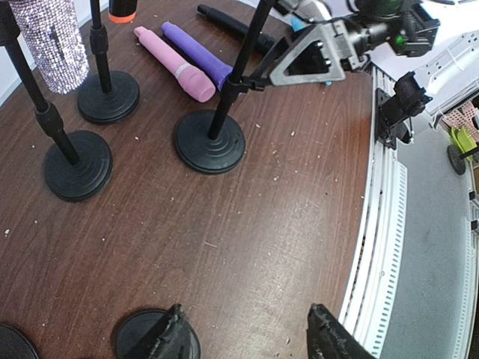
Split the photo with one vertical cut so the purple microphone near (212, 65) and the glitter microphone near (47, 41) land in different parts: is the glitter microphone near (47, 41) in the left or right part? Answer: left
To wedge a folded napkin into the gap between the glitter microphone near (47, 41) and the pink microphone near (195, 82), which side of the pink microphone near (195, 82) should it go against, from the camera's view: right or left? Answer: left
With a depth crop keeping only points farther than some threshold, which of the glitter microphone near (47, 41) or the pink microphone near (195, 82) could be kept while the other is removed? Answer: the pink microphone
If a depth image from this camera shows near things brighter, would the purple microphone near (212, 65) appear brighter than the glitter microphone near (47, 41)? Answer: no
